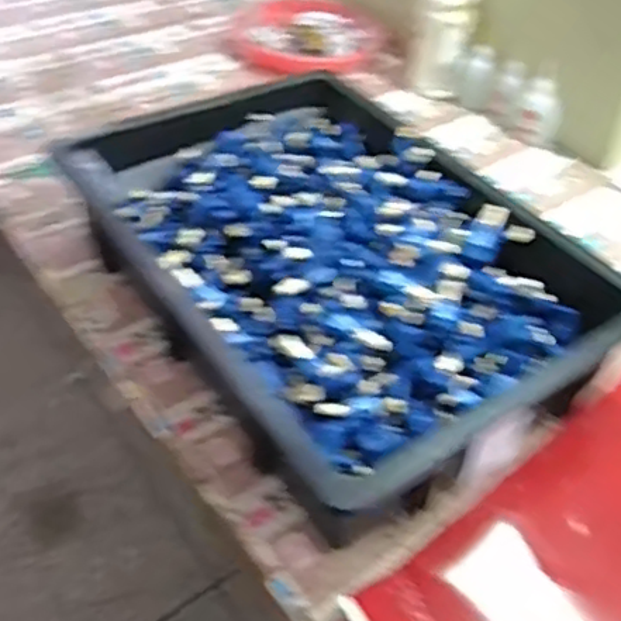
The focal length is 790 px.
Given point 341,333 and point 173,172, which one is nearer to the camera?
point 341,333

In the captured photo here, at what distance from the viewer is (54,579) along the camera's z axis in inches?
47.71

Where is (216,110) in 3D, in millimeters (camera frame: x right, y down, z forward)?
(-92, -197, 767)

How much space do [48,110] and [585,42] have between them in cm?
60.7

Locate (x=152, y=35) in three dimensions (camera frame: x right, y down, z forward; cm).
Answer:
(-21.4, -37.4, 106.2)

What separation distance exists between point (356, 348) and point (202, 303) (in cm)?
12.3

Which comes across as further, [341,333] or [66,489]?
[66,489]

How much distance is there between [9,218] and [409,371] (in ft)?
1.42

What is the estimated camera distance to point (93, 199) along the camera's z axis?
0.73 metres

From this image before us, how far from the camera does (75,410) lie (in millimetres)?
1408

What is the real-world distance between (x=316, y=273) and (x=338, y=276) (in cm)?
1.7

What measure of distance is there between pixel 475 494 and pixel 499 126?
0.52 metres

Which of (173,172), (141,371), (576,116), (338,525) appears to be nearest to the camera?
(338,525)

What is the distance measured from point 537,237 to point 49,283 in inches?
16.60

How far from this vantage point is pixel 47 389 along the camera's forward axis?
144.4cm

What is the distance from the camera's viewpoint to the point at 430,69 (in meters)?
0.94

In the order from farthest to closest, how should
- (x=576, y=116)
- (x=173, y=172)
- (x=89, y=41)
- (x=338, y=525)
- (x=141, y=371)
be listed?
(x=89, y=41), (x=576, y=116), (x=173, y=172), (x=141, y=371), (x=338, y=525)

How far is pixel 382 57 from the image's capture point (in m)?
1.01

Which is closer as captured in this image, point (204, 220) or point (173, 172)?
point (204, 220)

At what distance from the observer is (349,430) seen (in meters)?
0.53

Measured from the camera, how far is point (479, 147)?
885mm

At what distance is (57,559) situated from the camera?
1.25 metres

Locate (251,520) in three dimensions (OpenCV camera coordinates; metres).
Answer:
(-0.039, 0.138, 0.530)
